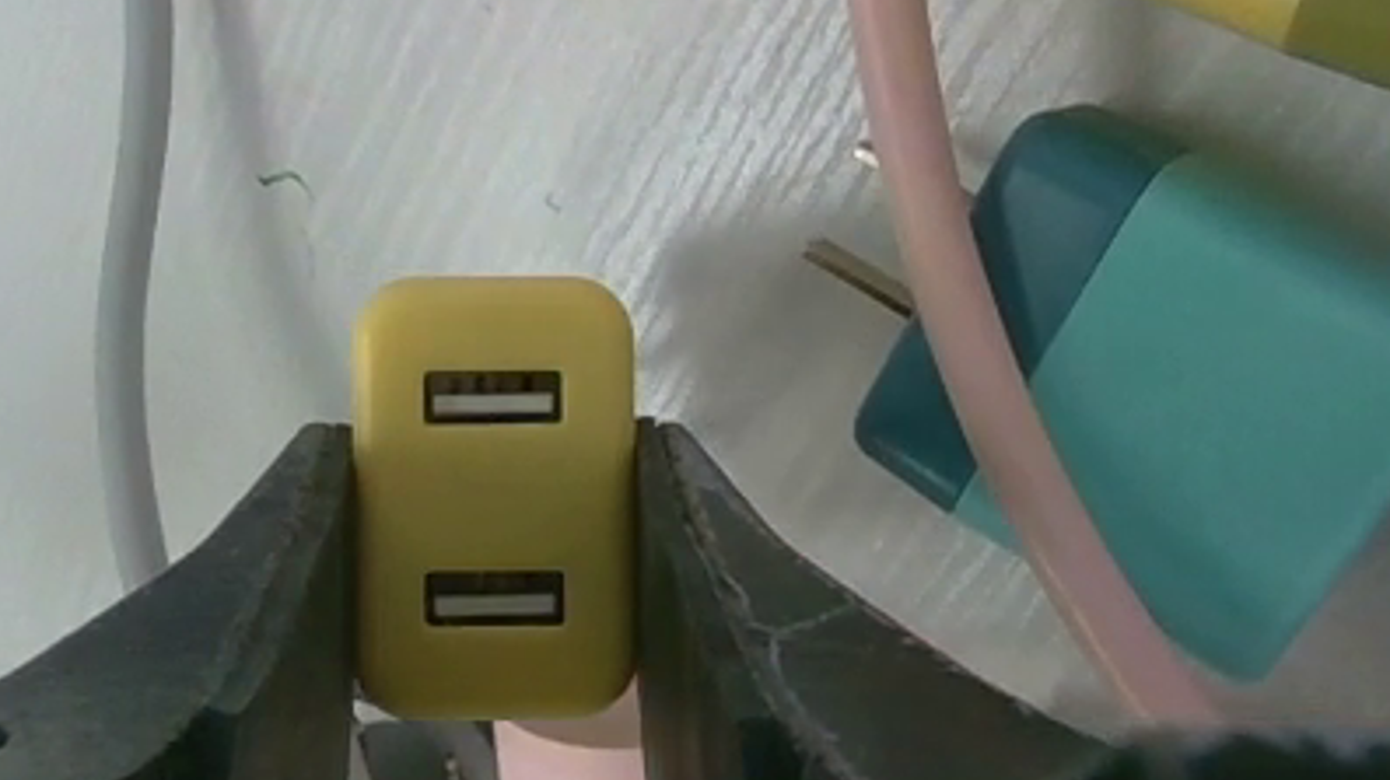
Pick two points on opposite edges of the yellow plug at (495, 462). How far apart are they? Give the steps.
Actual size ≈ 3.9 cm
Endpoints: (495, 281), (495, 718)
Size in pixels = 718 - 281 = 437 px
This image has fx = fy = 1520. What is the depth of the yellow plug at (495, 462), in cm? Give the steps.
Distance from the camera = focal length · actual size / size in pixels = 1520 · 3.9 / 437 = 13.6 cm
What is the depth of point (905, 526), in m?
0.183
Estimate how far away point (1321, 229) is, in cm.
13.7
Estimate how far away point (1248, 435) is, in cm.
13.6
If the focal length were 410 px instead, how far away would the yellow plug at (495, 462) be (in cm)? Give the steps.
Distance from the camera = focal length · actual size / size in pixels = 410 · 3.9 / 437 = 3.7 cm
